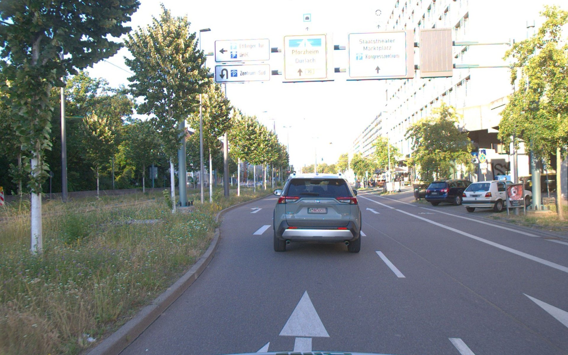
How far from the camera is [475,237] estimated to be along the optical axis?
1326 cm

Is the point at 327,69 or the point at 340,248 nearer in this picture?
the point at 340,248

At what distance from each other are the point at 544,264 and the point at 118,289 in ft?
25.0

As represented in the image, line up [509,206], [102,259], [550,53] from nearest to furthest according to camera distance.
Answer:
[102,259] < [550,53] < [509,206]

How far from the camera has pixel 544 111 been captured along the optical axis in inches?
660

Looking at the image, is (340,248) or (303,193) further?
(303,193)

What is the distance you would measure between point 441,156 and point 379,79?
13.8 meters

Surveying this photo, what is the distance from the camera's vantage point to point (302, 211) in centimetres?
889

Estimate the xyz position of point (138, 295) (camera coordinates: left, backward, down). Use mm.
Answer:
(1796, -5720, 1374)

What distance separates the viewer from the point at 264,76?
20089mm

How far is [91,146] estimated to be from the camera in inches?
1468

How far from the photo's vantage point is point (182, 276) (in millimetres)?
7196

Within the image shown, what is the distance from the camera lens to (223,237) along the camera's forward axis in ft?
43.4

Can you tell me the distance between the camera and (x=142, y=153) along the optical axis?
1863 inches

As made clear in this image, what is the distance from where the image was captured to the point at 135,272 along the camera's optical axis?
6437 millimetres

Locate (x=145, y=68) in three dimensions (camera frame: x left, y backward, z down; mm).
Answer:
(5027, -16764, -3552)

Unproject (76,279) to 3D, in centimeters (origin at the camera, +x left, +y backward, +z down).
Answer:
(269, -606, 126)

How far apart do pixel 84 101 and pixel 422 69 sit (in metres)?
47.4

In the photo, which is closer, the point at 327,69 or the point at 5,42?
the point at 5,42

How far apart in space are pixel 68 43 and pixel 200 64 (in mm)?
10410

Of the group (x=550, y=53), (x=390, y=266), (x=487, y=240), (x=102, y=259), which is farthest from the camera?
(x=550, y=53)

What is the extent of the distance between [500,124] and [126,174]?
6364cm

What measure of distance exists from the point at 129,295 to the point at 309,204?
4147 mm
